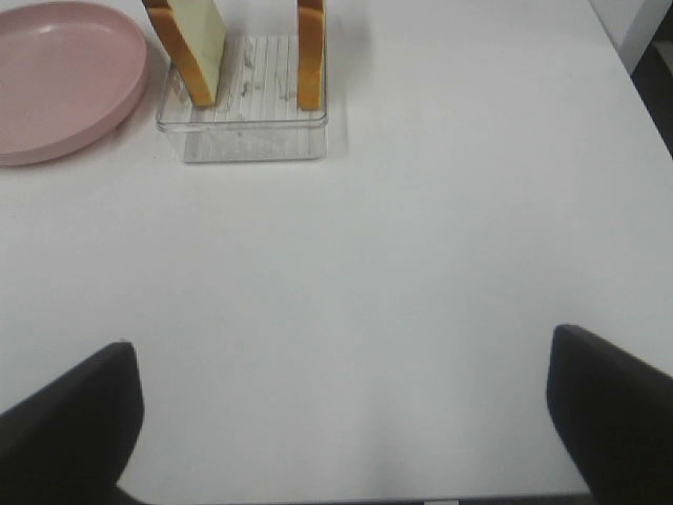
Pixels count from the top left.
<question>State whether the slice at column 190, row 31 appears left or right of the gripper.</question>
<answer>Left, no doubt.</answer>
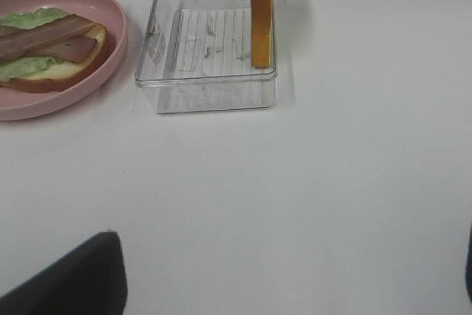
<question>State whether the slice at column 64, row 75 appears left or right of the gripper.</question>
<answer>Left, no doubt.</answer>
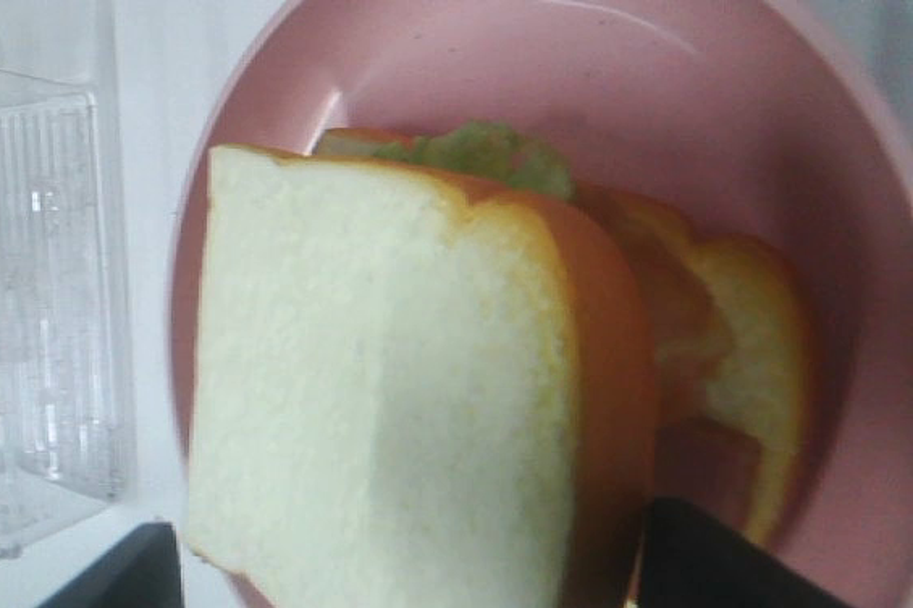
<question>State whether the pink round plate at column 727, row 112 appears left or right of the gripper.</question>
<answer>Right, no doubt.</answer>
